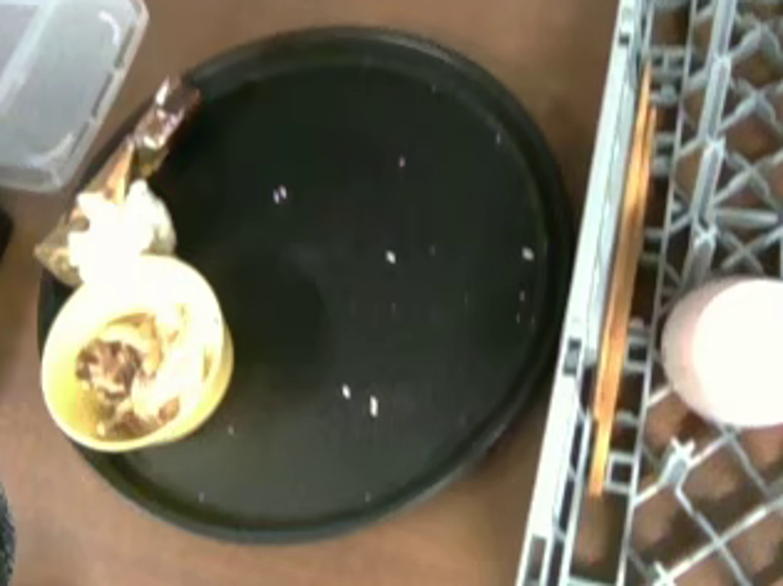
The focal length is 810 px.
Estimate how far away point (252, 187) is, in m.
0.579
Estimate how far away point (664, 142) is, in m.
0.507
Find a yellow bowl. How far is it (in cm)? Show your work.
Pixel: (155, 284)
Edge pixels: (42, 385), (224, 325)
Apparent span = sqrt((224 - 42)^2 + (385 - 325)^2) = 192 px
Real span ≈ 12.0 cm
Depth = focal length * real span / apparent span = 810 * 12.0 / 192 = 50.6 cm
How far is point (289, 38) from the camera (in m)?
0.609
